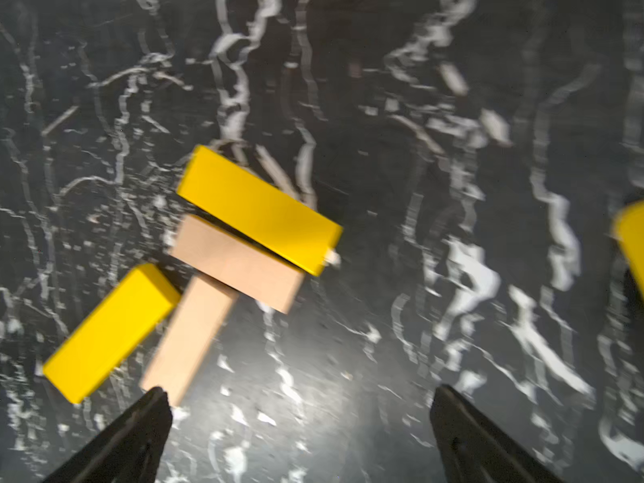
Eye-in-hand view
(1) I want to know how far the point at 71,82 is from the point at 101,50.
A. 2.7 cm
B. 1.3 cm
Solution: A. 2.7 cm
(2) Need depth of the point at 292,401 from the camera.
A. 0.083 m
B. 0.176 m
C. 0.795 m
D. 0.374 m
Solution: B. 0.176 m
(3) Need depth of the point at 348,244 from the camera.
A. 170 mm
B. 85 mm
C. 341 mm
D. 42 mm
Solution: A. 170 mm
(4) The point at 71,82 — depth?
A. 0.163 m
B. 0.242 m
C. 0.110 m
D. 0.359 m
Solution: A. 0.163 m
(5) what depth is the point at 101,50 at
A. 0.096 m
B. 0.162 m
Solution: B. 0.162 m
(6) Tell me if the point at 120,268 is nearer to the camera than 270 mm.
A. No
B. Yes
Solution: B. Yes
